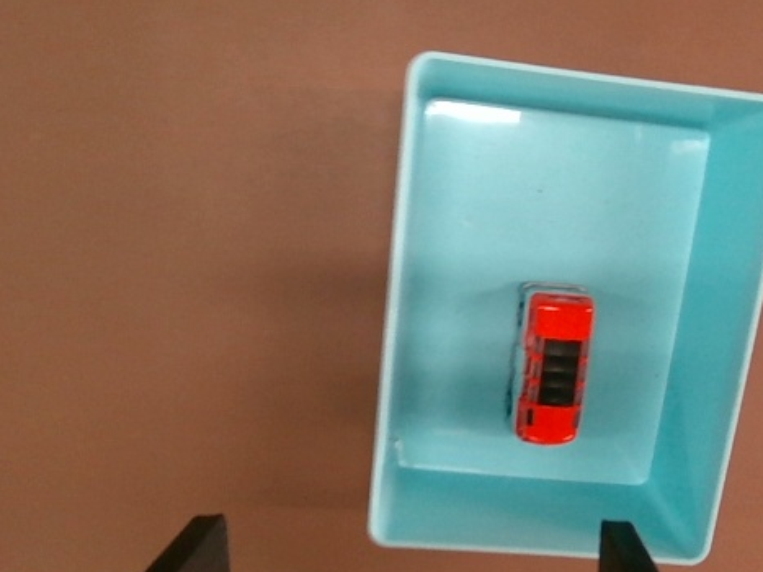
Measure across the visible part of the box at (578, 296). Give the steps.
Real span ≈ 31.3 cm
Edges: (547, 554), (605, 75)
Apparent span = sqrt((605 - 547)^2 + (554 - 75)^2) = 482 px
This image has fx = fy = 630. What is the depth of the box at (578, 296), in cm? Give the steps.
Distance from the camera = focal length * real span / apparent span = 630 * 31.3 / 482 = 40.9 cm
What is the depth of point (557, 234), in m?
0.490
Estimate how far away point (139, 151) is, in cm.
46.3
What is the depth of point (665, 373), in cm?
51.7
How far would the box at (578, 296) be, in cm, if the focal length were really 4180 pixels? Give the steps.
Distance from the camera = focal length * real span / apparent span = 4180 * 31.3 / 482 = 271.4 cm
